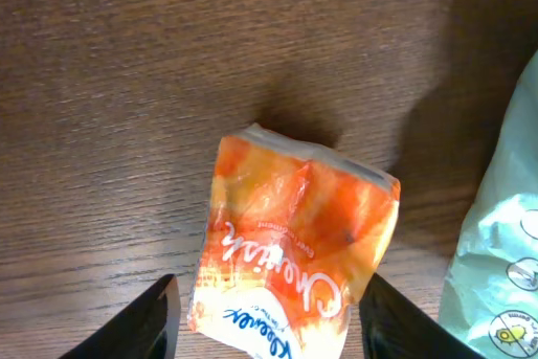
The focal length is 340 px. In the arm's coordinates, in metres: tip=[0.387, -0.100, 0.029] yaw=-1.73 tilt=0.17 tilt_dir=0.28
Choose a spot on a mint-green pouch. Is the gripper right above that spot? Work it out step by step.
Mint-green pouch: pixel (523, 303)
Spot straight below the gripper: (269, 291)
Offset right in the picture ≈ 0.071 m
Offset up in the picture ≈ -0.002 m
Picture right, in the arm's axes = (cos(yaw), sin(yaw)) = (cos(-1.73), sin(-1.73)) = (-0.159, -0.987)
Picture up, in the arm's axes = (-sin(yaw), cos(yaw)) = (0.987, -0.159)
Move = offset right × picture right + offset up × picture up = 0.071 × (-0.159, -0.987) + (-0.002) × (0.987, -0.159) = (-0.013, -0.070) m
Goal = tip + move = (0.387, -0.100) + (-0.013, -0.070) = (0.374, -0.170) m
Length of the move = √((-0.013)² + (-0.070)²) = 0.071 m
Lined up (within 0.02 m)? 0.071 ≥ 0.02, so no
